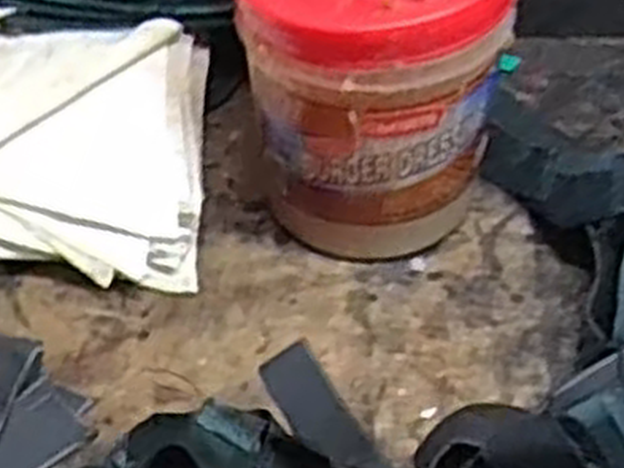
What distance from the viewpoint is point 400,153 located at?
0.48 meters

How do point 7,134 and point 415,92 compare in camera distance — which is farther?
point 7,134

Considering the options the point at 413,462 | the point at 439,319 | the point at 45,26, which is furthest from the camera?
the point at 45,26

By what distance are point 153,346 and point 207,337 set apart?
0.083 ft

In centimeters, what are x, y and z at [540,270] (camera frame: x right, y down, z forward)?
(11.0, 1.8, 53.0)

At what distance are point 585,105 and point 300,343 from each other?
232mm

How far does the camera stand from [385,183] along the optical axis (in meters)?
0.49

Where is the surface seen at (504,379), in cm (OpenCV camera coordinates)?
(8.4, 6.4, 48.2)

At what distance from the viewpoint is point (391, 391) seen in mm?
480

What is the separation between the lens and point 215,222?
55.4cm

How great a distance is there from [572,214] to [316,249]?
0.403 feet

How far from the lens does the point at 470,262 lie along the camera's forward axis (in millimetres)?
533

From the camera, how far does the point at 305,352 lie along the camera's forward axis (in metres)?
0.49

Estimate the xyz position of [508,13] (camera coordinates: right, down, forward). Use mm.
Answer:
(82, -92, 466)

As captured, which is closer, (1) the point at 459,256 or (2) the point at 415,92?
(2) the point at 415,92

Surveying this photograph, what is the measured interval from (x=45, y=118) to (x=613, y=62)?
0.33m

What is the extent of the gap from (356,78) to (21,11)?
8.00 inches

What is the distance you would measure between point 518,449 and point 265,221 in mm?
208

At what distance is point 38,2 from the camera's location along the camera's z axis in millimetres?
553

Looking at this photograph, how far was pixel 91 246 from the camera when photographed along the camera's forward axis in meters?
0.52

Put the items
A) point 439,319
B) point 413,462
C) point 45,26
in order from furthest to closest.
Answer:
1. point 45,26
2. point 439,319
3. point 413,462

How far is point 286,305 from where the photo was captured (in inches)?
20.33

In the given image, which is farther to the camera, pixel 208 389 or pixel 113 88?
pixel 113 88
